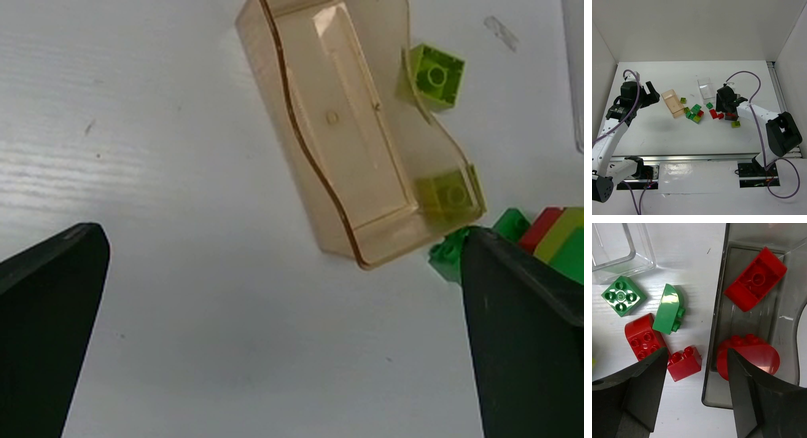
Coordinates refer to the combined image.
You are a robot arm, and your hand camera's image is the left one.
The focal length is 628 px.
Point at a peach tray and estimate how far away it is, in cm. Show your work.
Position in the image: (328, 102)
Endpoints: (276, 135), (417, 81)
Size in pixels = √((417 - 276)² + (135 - 81)²) = 151 px
Real size ≈ 8.7 cm
Distance from the camera = focal length · real size / size in pixels = 628 · 8.7 / 151 = 36.2 cm
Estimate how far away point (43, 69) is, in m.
0.336
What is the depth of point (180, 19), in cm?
36.1
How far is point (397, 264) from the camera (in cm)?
39.2
